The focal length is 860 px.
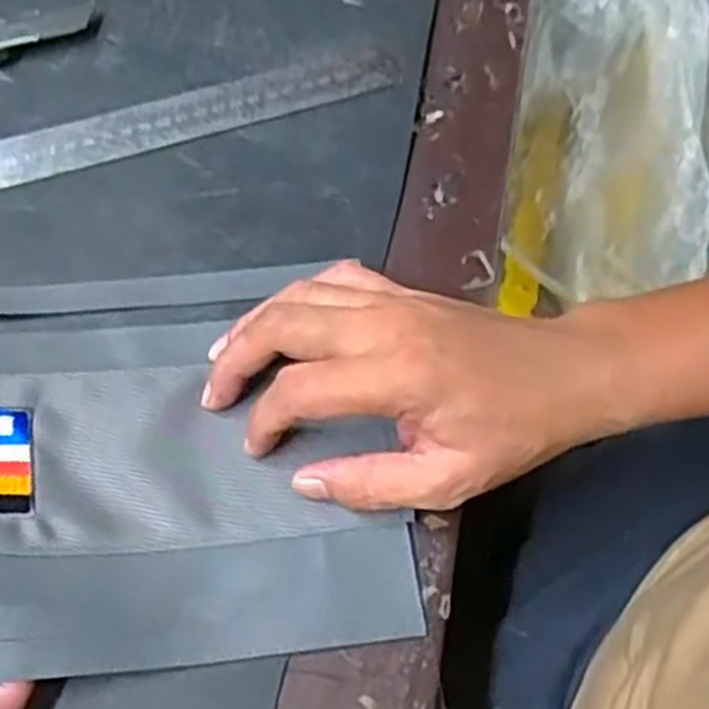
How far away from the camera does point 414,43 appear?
483 millimetres

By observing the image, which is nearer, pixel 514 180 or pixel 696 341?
pixel 696 341

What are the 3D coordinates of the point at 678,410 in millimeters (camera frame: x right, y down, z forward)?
(133, 23, 370)

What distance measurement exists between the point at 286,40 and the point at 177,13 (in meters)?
0.062

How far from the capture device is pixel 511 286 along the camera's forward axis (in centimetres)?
134.8

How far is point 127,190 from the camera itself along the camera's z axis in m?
0.423

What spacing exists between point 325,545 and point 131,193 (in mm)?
200

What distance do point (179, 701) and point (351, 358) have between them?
0.150 m

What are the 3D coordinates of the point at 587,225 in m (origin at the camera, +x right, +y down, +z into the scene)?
(0.355, -0.199, 1.355)

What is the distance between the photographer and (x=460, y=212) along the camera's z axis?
17.57 inches

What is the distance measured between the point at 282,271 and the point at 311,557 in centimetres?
13.8

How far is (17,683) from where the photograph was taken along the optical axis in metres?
0.309

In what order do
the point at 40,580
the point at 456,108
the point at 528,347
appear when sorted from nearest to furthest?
the point at 40,580
the point at 528,347
the point at 456,108

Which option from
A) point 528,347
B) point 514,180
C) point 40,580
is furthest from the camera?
point 514,180

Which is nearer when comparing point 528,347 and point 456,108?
point 528,347

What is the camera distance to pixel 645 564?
0.469m

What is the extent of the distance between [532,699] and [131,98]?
0.369 meters

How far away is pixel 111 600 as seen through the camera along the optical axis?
0.334 metres

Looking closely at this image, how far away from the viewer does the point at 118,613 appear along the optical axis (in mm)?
333

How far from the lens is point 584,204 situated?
1.347m

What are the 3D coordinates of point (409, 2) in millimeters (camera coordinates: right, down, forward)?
(31, -202, 494)

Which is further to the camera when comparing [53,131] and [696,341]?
[53,131]

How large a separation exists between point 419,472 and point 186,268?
152 millimetres
